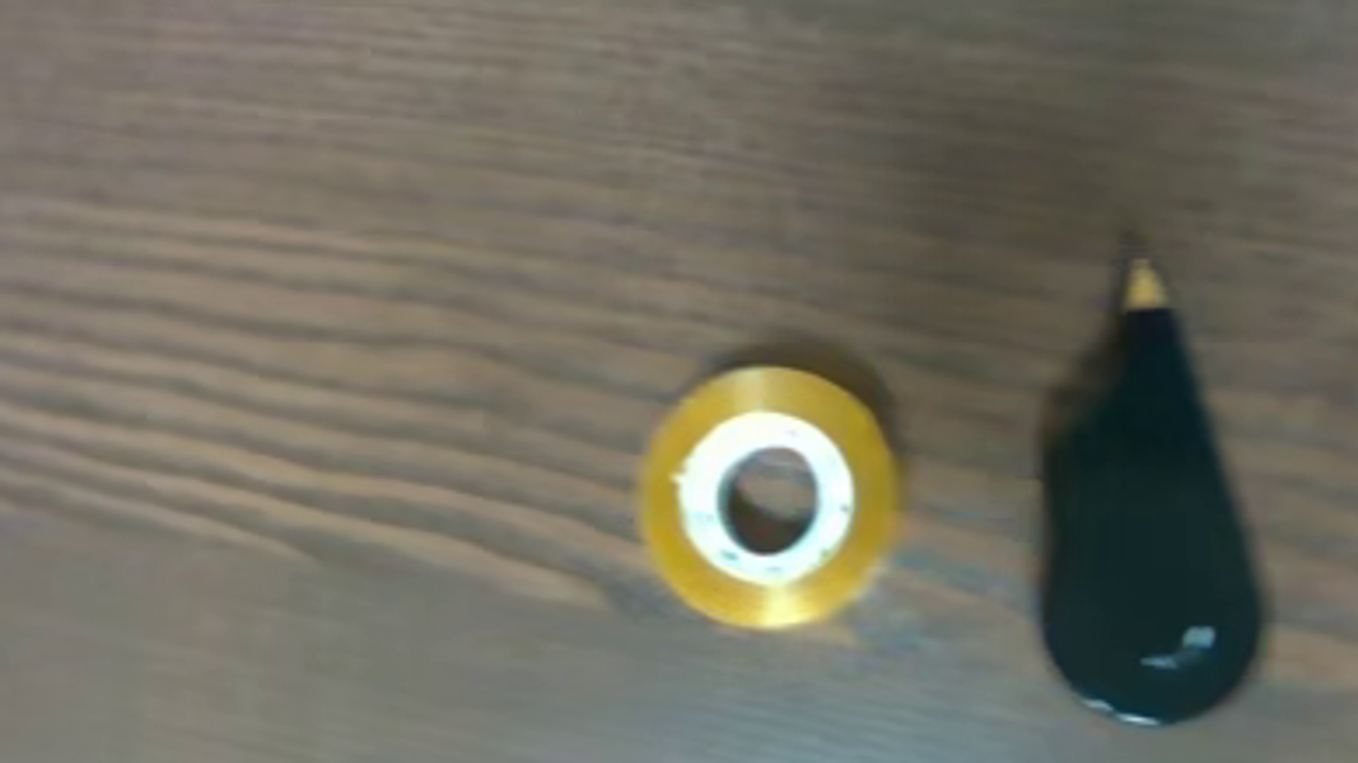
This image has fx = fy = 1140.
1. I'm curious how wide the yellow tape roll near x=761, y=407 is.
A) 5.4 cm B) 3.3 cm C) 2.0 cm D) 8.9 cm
A
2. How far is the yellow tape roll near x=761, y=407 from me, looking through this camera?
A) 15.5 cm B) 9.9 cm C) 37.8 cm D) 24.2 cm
D
